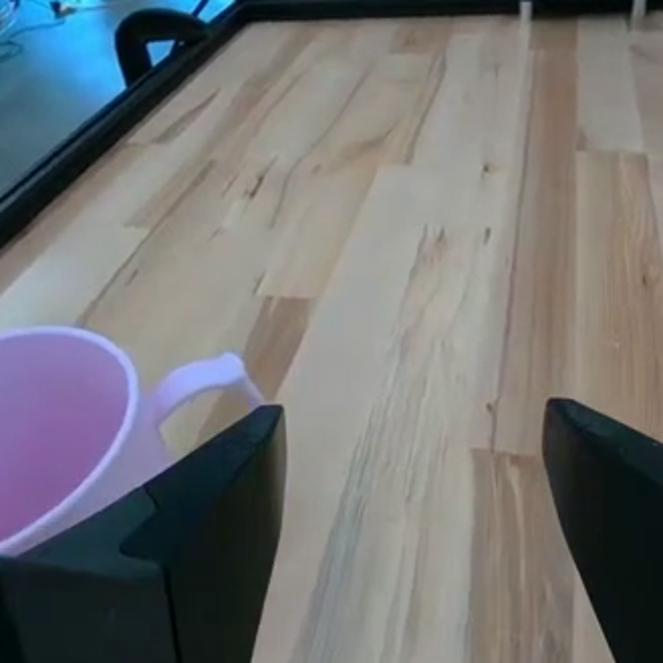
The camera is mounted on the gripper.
**Relative to my fingertips, how far to the side is the mug located at column 7, row 440, in cm? Answer in a sentence.**
That's 13 cm left.

**Would a 20 cm advance of the TCP along its approach vector fall short of the mug located at column 7, row 440? Return a boolean.**
false

**In the end effector frame, what up/down move lines me up with the mug located at column 7, row 440, in cm? Tell me briefly.**
Roughly 6 cm down.

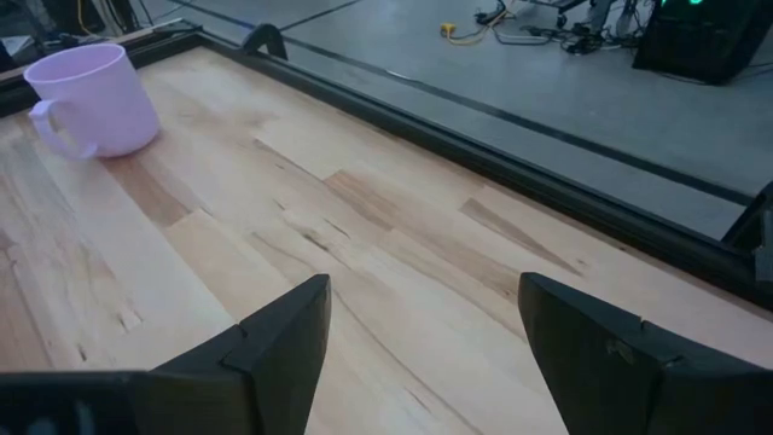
**Relative to my fingertips, how far to the side is the mug, in cm? Answer in a sentence.**
That's 28 cm left.

**Would a 20 cm advance of the TCP along its approach vector fall short of the mug? Return a boolean.**
true

**In the end effector frame, what up/down move lines me up with the mug, in cm? Tell me briefly.**
Roughly 5 cm up.

